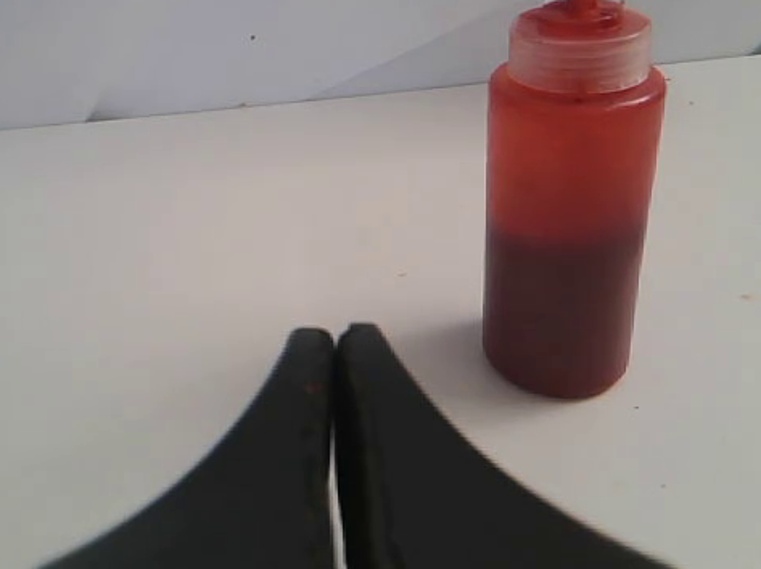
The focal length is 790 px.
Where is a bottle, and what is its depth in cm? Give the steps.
Location: (578, 94)
Edge pixels: (488, 150), (654, 169)
Apparent size = √((654 − 488)² + (169 − 150)²) = 167 px
Physical size ≈ 6.6 cm
Distance = focal length × physical size ÷ apparent size = 790 × 6.6 ÷ 167 = 31.2 cm
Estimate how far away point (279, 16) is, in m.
0.67
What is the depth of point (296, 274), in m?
0.47
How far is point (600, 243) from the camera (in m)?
0.33
